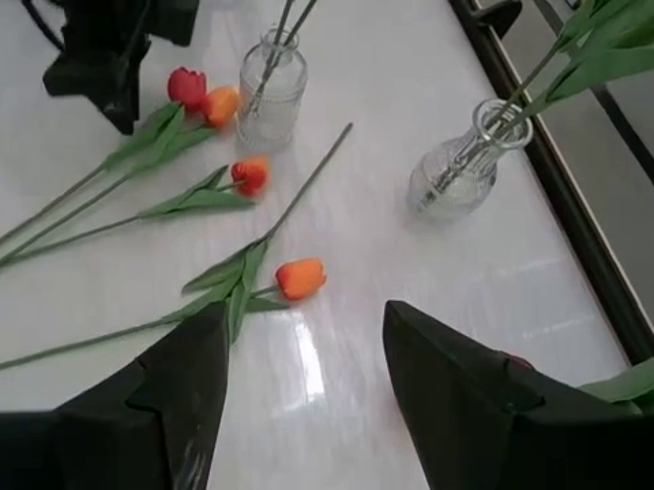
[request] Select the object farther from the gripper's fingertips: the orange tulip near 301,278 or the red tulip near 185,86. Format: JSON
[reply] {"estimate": "red tulip"}
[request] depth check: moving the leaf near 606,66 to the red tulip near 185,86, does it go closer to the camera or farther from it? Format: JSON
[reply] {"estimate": "farther"}
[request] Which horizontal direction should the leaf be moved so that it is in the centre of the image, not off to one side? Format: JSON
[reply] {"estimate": "left"}
